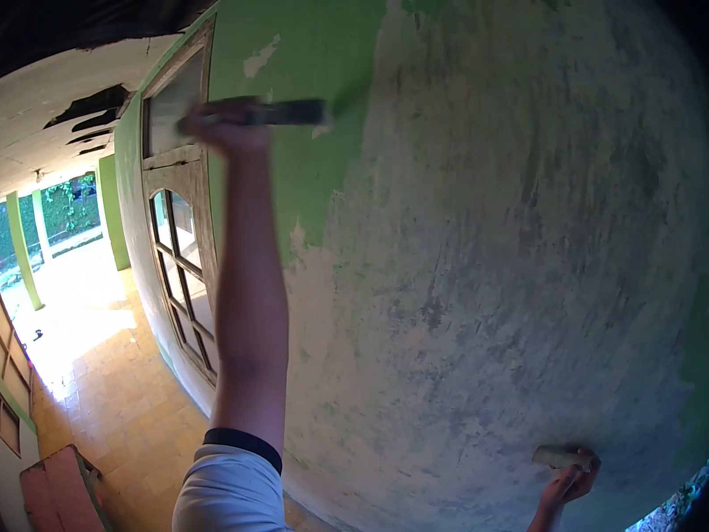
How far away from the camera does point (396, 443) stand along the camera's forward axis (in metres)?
0.448

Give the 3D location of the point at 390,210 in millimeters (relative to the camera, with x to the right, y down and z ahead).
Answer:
(43, -65, 314)

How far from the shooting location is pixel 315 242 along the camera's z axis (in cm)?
40.0

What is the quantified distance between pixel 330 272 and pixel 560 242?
12.16 inches

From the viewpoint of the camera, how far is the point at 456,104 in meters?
0.229

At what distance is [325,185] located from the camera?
35.7 centimetres

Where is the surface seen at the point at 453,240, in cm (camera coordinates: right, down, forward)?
(10.7, -2.9, 28.1)

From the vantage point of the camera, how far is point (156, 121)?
76.1cm

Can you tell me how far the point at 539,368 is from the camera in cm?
25.4

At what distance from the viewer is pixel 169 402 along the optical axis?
1.768 meters

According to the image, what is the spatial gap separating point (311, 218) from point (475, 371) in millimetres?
311

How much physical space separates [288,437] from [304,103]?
3.055ft

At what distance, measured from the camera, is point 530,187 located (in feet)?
0.705

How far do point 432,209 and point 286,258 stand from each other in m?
0.264

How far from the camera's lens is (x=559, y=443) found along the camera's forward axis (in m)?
0.244

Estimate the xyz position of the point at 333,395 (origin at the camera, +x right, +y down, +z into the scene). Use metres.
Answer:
(-0.040, 0.264, 0.509)

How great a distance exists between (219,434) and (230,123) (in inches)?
13.60
